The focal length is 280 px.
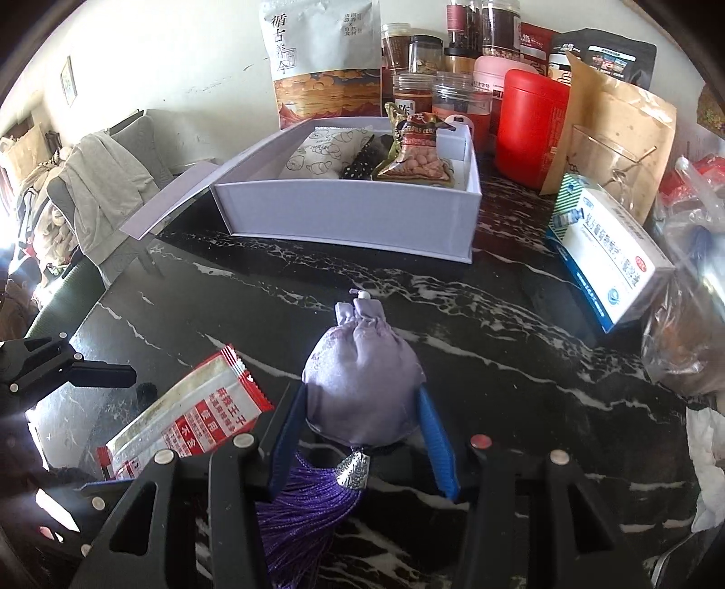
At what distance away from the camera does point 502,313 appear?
0.569 ft

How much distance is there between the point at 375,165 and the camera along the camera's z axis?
0.29m

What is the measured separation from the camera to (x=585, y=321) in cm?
16.2

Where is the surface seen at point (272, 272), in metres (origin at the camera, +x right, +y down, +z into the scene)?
(-0.071, -0.033, 0.215)

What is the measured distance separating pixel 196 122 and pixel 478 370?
103.3 cm

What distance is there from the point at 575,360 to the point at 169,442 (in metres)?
0.26

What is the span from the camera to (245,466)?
6.5cm

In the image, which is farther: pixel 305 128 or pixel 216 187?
pixel 305 128

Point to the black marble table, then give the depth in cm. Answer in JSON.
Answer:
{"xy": [499, 363], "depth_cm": 15.2}

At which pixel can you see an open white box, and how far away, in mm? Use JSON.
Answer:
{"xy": [344, 217], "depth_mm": 205}

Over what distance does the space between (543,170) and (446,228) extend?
0.697 ft

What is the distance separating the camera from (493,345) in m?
0.16

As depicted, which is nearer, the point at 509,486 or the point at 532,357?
the point at 509,486

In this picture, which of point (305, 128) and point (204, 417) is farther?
point (305, 128)

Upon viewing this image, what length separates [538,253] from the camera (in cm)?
21.0

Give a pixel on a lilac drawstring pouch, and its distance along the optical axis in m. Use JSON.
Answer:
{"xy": [360, 380], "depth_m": 0.116}

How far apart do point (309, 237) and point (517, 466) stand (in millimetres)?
221

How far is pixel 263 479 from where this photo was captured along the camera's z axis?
62 millimetres

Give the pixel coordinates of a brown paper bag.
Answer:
(612,127)

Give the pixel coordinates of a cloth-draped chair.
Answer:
(99,190)

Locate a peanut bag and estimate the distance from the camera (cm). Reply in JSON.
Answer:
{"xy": [414, 154], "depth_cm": 22.7}

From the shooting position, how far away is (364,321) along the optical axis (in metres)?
0.14

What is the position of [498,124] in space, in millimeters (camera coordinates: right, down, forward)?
(201, -275, 301)
